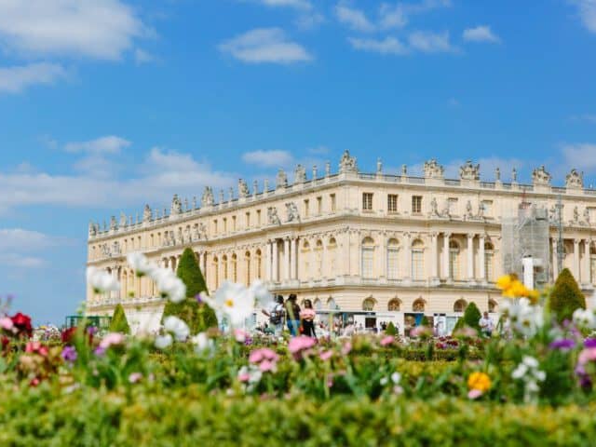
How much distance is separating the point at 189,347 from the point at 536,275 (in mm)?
31503

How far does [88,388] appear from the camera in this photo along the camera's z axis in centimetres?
682

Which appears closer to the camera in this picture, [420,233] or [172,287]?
[172,287]

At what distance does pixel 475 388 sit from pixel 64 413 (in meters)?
2.73

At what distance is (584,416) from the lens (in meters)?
5.71

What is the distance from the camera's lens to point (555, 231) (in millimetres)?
61910

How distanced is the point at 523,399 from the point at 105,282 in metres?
2.97

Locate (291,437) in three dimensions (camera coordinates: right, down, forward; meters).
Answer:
(-0.04, 1.19, 5.83)

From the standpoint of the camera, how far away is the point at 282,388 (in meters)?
8.04

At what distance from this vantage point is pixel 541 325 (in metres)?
7.20

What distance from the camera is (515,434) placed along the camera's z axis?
557cm

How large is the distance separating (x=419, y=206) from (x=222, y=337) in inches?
2001

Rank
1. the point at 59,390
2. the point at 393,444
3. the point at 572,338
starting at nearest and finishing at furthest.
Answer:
1. the point at 393,444
2. the point at 59,390
3. the point at 572,338

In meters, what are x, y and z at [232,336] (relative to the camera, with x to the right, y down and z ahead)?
(-0.49, 0.84, 7.79)

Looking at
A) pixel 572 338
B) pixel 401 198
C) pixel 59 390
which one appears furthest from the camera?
pixel 401 198

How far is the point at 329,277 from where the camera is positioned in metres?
57.5

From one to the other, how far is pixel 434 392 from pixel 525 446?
2.05 metres

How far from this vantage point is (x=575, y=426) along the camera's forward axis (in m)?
5.67

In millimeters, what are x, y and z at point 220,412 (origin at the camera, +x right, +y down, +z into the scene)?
(-445, 1080, 5983)

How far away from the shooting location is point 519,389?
727cm

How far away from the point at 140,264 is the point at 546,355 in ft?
9.22

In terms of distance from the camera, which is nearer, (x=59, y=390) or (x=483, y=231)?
(x=59, y=390)

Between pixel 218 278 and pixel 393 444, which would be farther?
pixel 218 278
